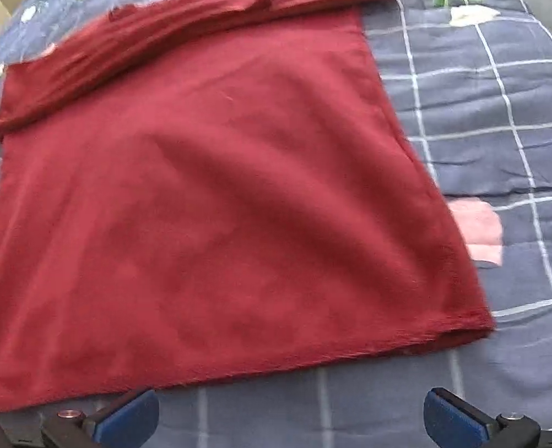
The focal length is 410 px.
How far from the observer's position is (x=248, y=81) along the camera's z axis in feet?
1.058

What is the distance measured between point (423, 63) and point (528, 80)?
8.6 centimetres

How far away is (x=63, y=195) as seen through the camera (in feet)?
1.110

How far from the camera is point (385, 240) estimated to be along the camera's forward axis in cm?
22.1

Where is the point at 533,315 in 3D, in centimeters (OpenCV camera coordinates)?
(13.9, 4.4, 18.7)

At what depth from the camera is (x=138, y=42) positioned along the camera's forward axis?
1.346ft

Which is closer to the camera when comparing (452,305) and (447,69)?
(452,305)

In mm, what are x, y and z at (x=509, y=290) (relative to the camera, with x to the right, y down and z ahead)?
(129, 33, 199)

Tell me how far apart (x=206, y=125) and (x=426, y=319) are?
208 mm

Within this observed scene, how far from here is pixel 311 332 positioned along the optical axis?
0.211m

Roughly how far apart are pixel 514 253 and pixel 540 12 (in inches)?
14.03

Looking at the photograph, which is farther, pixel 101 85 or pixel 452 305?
pixel 101 85

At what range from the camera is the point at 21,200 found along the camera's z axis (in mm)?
342

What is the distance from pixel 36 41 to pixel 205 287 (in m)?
0.667

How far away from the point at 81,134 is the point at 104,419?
354mm

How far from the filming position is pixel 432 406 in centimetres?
11.2

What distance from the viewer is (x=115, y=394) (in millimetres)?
222

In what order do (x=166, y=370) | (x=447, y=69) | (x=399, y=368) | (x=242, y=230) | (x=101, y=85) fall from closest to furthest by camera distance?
(x=399, y=368), (x=166, y=370), (x=242, y=230), (x=447, y=69), (x=101, y=85)

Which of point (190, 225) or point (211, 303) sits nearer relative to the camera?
point (211, 303)

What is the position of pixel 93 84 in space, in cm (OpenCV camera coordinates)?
(-20.4, -16.4, 41.5)

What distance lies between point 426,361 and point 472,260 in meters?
0.067

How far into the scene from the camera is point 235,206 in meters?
0.261

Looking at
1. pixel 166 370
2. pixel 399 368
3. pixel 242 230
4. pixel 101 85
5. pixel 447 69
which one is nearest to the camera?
pixel 399 368
